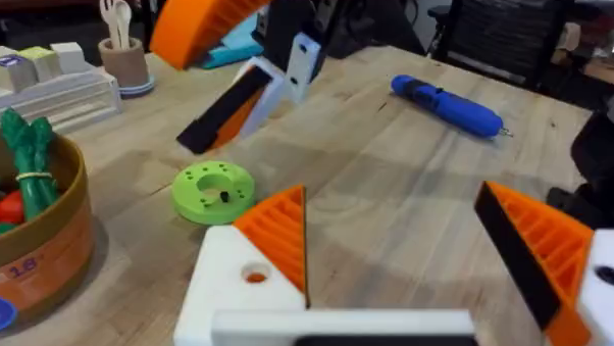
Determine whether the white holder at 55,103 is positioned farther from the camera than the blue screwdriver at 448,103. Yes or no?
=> No
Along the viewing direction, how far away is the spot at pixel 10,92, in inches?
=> 16.7 inches.
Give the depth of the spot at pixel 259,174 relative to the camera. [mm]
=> 455 millimeters.
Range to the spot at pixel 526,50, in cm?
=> 154.2 centimeters or so.
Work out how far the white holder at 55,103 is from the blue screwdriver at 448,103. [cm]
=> About 57.0 centimeters, straight-line.
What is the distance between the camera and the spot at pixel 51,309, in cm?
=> The depth is 28.3 centimeters.
